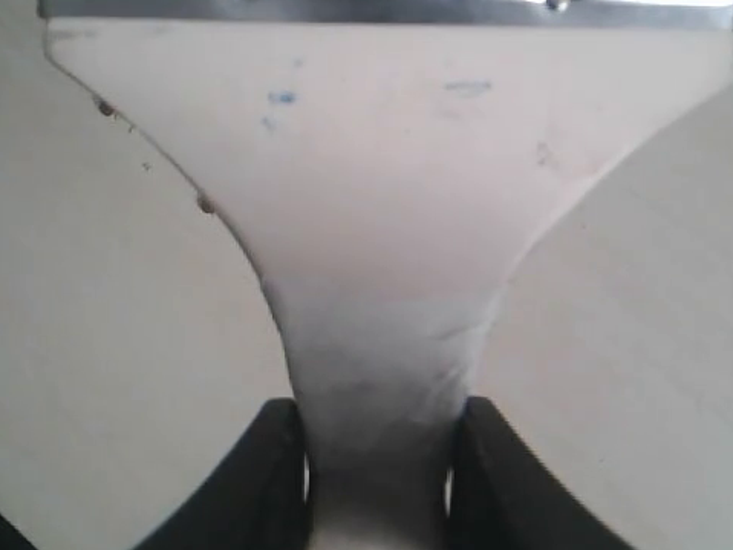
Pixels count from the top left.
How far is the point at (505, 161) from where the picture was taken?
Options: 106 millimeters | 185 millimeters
106 millimeters
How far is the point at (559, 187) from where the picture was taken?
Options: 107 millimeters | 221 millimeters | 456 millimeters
107 millimeters
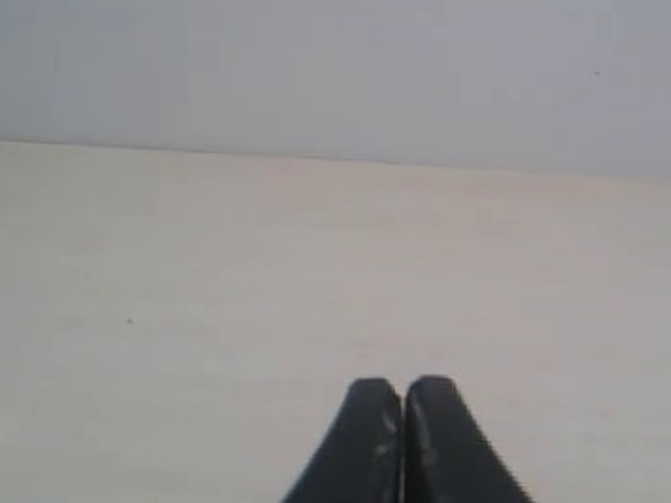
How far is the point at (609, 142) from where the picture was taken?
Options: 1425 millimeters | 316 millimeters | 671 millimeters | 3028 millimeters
671 millimeters
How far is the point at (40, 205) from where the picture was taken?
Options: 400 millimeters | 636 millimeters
636 millimeters
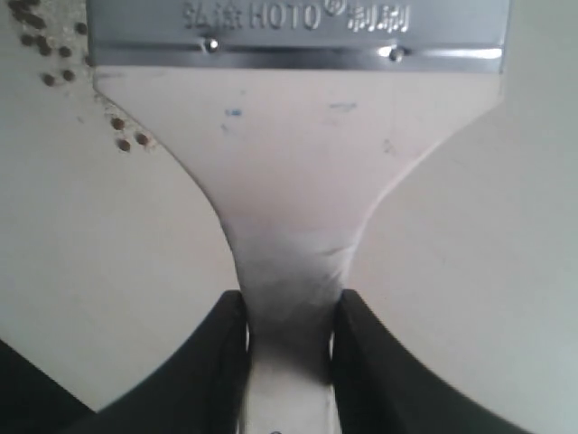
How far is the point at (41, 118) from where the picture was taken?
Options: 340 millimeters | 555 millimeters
340 millimeters
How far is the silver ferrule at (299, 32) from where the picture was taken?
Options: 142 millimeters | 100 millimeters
100 millimeters
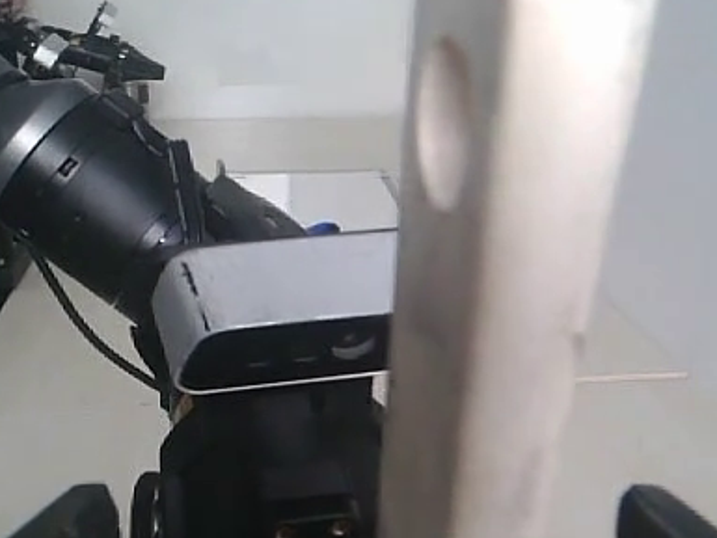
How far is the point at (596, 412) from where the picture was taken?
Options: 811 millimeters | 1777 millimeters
811 millimeters
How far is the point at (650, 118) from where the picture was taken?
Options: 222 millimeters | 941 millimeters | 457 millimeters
941 millimeters
